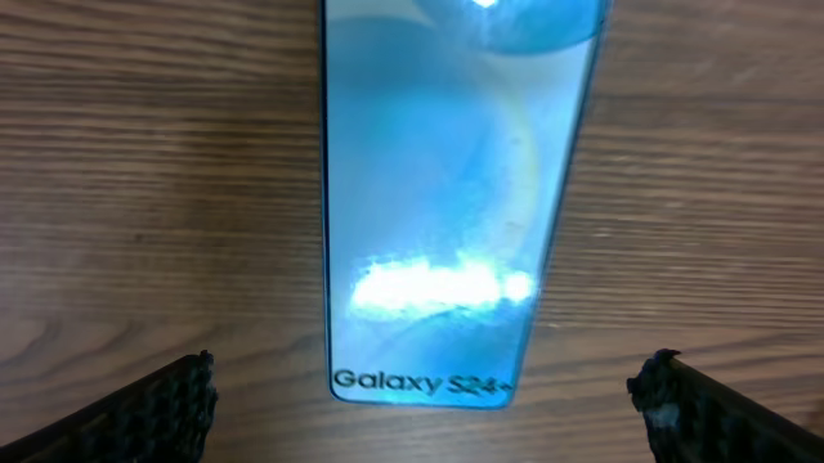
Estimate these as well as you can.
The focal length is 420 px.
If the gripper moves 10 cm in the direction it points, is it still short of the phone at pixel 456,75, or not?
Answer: No.
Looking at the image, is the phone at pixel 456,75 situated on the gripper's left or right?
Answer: Right.
